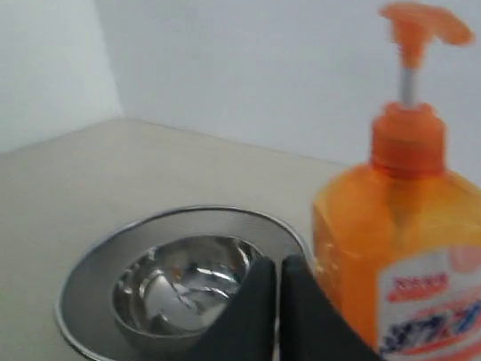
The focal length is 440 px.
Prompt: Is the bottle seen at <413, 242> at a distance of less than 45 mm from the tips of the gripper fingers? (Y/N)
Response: N.

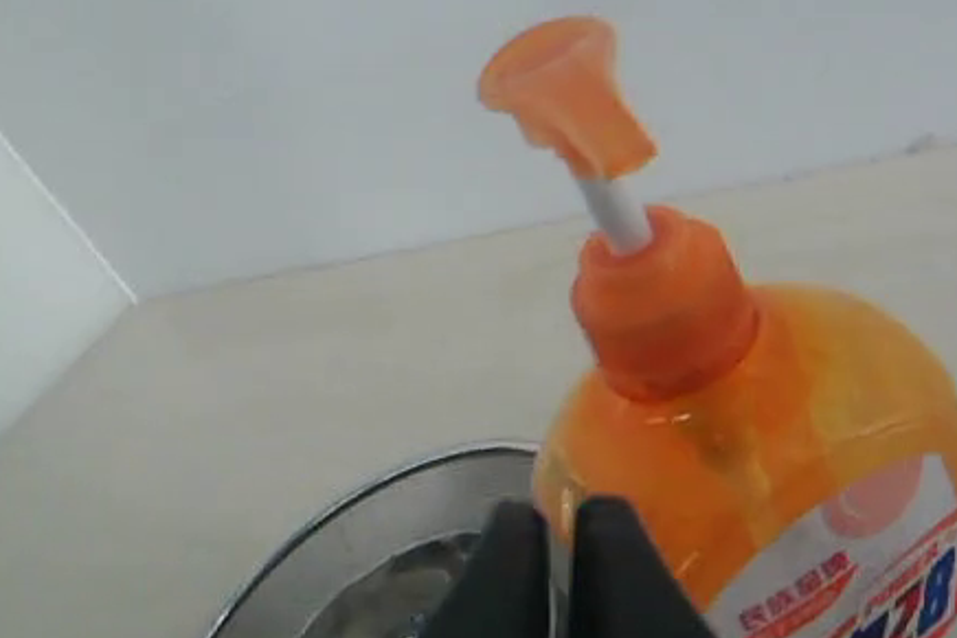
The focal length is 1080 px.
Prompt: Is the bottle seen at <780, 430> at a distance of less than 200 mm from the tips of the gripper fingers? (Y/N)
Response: Y.

